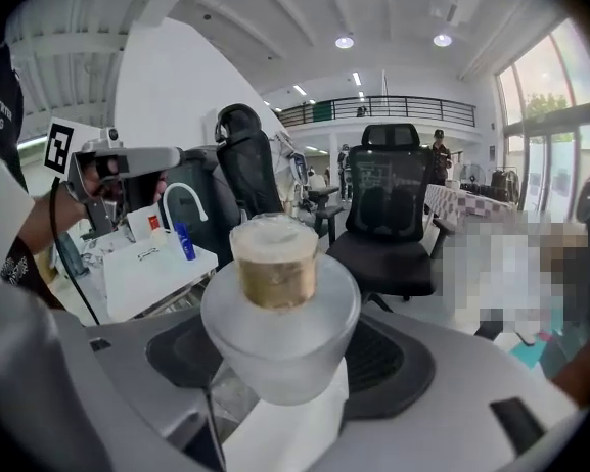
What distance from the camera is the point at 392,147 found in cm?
78.8

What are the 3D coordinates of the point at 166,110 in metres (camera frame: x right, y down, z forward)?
(-1.669, -1.639, 1.272)

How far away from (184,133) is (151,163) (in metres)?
2.485

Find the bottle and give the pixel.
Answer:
(278, 275)

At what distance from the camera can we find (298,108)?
511.5 centimetres

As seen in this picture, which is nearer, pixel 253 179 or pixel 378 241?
pixel 253 179

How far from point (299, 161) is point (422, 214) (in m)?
1.610

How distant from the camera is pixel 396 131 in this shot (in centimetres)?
74.2

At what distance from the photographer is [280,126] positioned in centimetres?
378.4

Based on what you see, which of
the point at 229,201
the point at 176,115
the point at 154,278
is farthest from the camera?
the point at 176,115

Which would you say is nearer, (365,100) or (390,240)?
(390,240)

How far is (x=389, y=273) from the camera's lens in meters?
0.579

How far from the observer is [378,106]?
405.5 cm

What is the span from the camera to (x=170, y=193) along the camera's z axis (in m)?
0.892

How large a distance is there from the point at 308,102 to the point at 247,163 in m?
6.565

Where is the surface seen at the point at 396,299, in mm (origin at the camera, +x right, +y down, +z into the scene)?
(706, 446, 939)

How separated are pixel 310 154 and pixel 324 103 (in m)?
2.248

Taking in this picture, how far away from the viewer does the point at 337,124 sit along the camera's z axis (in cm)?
480.7
